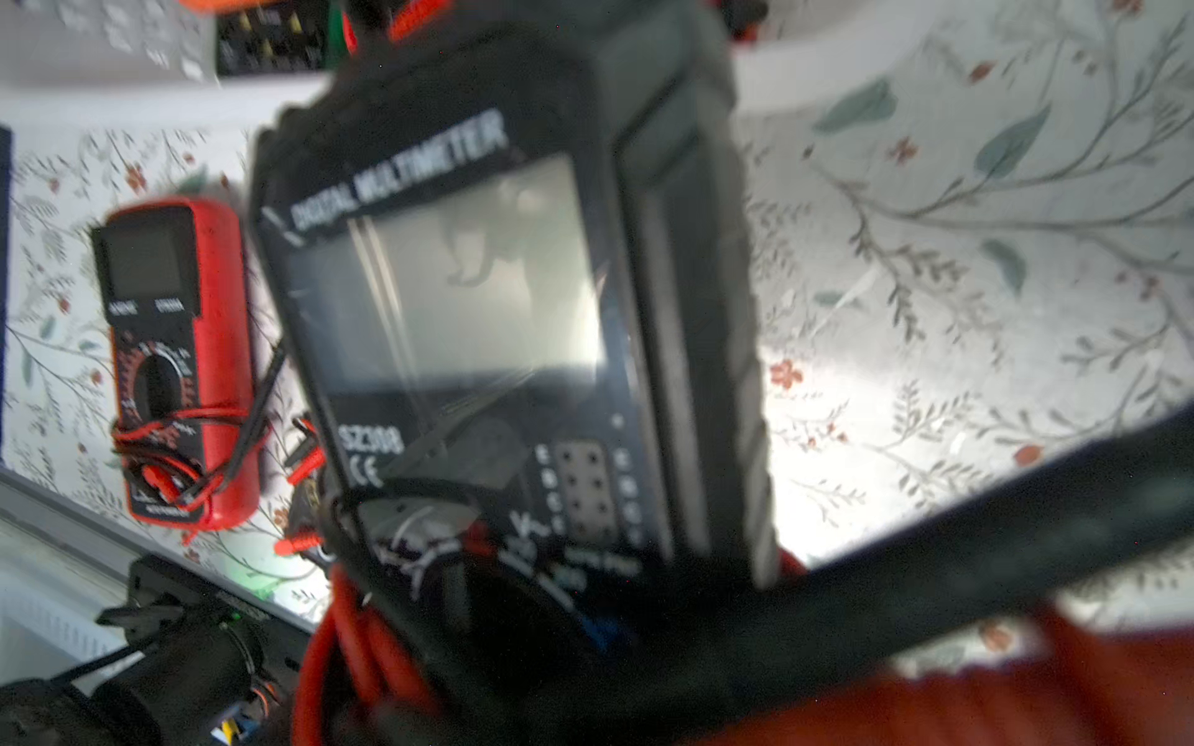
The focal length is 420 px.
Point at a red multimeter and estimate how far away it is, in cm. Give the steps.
Location: (168, 244)
Opposite edges: (116, 372), (250, 357)
Apparent size = √((250 − 116)² + (372 − 357)²) = 135 px
Physical size ≈ 8.0 cm
Depth = focal length × physical size ÷ apparent size = 420 × 8.0 ÷ 135 = 24.9 cm
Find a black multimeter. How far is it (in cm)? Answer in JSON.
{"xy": [499, 198], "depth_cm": 4.8}
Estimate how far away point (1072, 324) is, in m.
0.180
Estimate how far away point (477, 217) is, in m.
0.050
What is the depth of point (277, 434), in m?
0.278
